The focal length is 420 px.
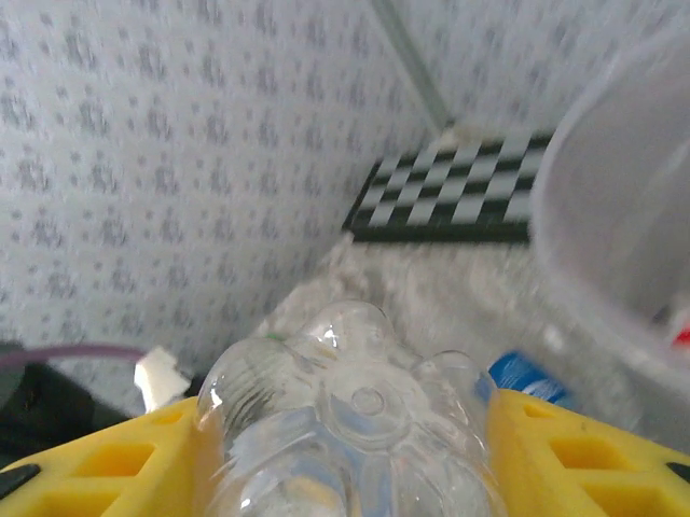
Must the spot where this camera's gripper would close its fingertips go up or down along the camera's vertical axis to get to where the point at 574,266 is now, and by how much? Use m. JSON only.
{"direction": "up", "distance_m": 0.031}

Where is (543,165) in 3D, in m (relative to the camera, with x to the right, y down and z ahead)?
(0.125, -0.059, 0.265)

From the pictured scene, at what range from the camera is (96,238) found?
652mm

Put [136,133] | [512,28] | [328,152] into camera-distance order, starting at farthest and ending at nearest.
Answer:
[328,152], [136,133], [512,28]

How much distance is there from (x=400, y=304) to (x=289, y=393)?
1.847ft

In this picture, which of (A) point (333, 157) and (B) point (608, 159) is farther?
(A) point (333, 157)

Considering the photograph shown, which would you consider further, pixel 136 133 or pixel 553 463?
pixel 136 133

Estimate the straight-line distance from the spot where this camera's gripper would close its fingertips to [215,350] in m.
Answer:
0.803

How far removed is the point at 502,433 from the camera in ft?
0.257

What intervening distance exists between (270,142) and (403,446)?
710 mm

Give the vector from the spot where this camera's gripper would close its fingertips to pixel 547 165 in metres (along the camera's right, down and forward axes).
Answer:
(0.125, -0.095, 0.171)

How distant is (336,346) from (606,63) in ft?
1.908

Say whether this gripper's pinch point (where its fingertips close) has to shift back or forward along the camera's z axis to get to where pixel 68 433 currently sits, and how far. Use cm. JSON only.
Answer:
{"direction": "forward", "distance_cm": 14.4}

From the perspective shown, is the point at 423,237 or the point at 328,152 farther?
the point at 328,152

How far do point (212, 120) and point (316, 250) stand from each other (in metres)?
0.321

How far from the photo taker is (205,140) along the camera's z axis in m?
0.676

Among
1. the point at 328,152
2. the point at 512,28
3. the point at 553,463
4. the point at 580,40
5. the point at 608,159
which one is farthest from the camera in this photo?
the point at 328,152

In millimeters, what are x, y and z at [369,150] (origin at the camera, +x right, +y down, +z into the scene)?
(45, -216, 834)

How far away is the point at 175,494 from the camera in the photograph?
0.068m

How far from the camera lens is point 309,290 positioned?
0.779 m

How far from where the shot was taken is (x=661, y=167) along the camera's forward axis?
11.43 inches

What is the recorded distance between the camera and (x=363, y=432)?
2.97 inches

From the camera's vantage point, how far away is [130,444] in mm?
71

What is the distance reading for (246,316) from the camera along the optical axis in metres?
0.842

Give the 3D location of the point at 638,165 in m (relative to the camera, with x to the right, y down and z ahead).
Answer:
(0.201, -0.064, 0.286)

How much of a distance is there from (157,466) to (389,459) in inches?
1.48

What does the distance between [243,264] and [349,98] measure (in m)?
0.366
